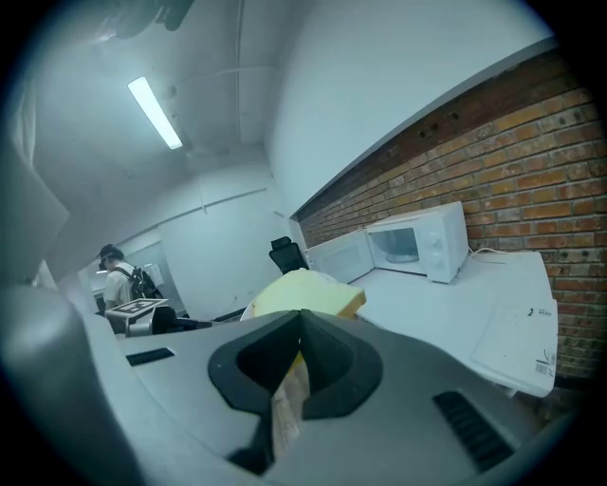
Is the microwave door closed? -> No, it's open.
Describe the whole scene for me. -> The grey gripper with black jaws fills the bottom of a wide fisheye view, with a pale yellow spongy-looking item just beyond it. To the right, a white microwave with its door open sits on a white table against a brick wall. On the left, someone in a cap and light top with a dark backpack stands near the back of the room, under a lit ceiling light.
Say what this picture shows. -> A fisheye view past a gripper's dark jaws of a room with an open white microwave on a white table, a brick wall, and a person wearing a backpack off to the left.
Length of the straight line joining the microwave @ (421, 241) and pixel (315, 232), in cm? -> roughly 176 cm
